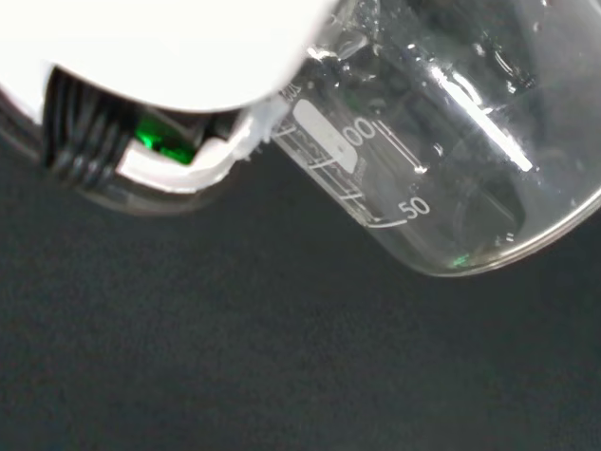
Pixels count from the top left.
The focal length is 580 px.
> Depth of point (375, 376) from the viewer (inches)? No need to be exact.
12 in
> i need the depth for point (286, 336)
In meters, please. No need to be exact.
0.29 m
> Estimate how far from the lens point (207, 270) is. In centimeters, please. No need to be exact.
28 cm
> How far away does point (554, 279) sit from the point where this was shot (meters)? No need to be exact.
0.31 m
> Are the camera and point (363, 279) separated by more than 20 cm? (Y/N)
Y
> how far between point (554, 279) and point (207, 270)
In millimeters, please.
186 mm
